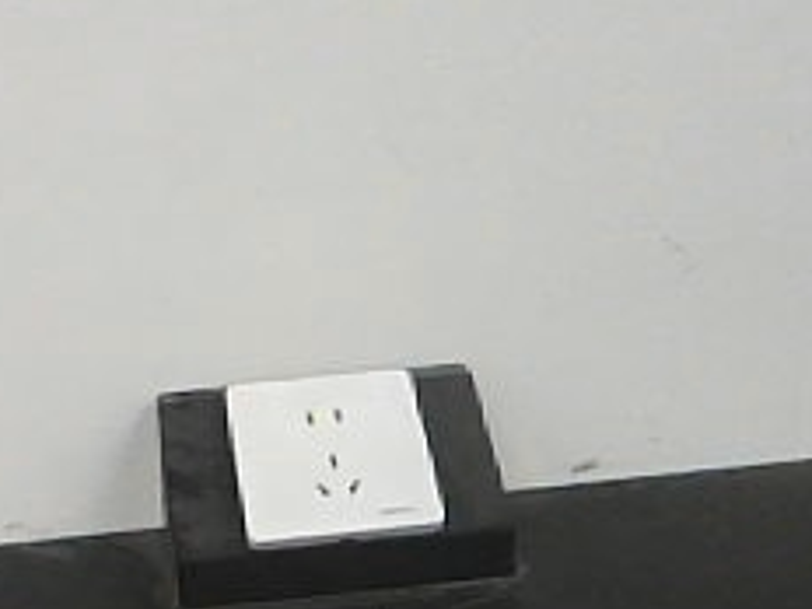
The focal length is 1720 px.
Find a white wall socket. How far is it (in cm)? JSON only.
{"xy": [327, 449], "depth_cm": 75.8}
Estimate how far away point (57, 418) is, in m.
0.803
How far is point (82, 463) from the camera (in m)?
0.812
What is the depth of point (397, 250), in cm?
78.2
